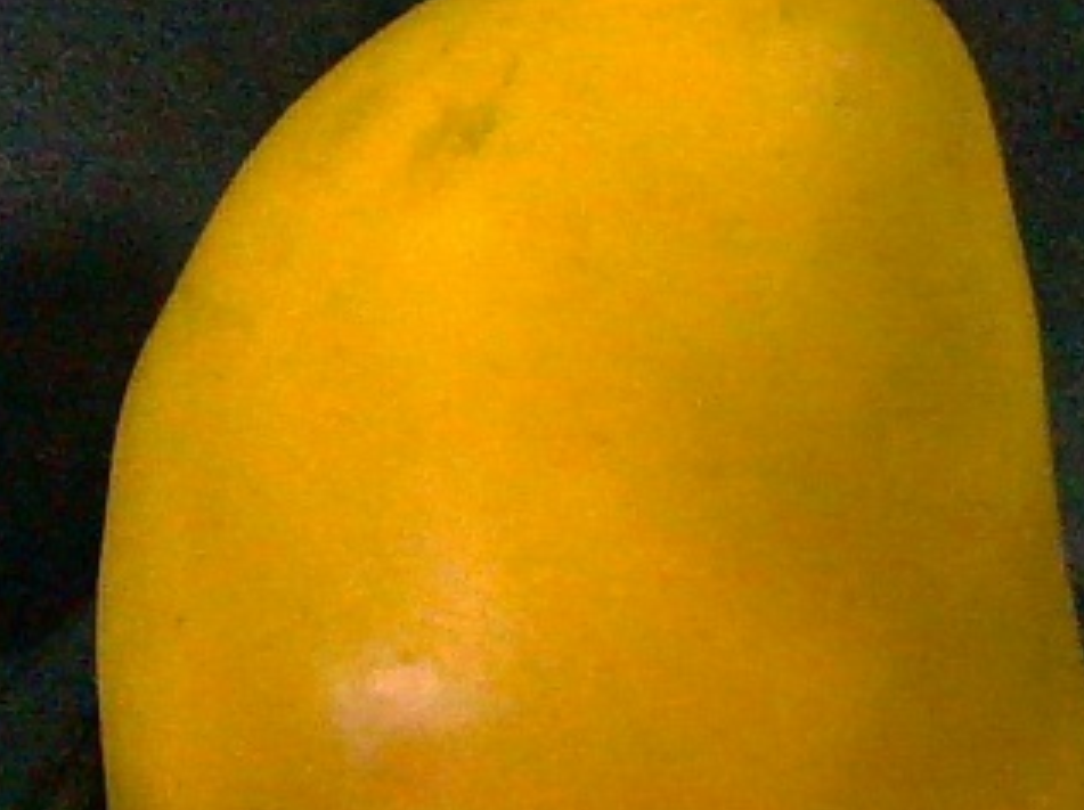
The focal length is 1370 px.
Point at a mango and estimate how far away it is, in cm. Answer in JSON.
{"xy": [624, 582], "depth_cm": 6.7}
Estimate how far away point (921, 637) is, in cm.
7.0
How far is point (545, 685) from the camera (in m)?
0.07
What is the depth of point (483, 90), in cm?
7.6
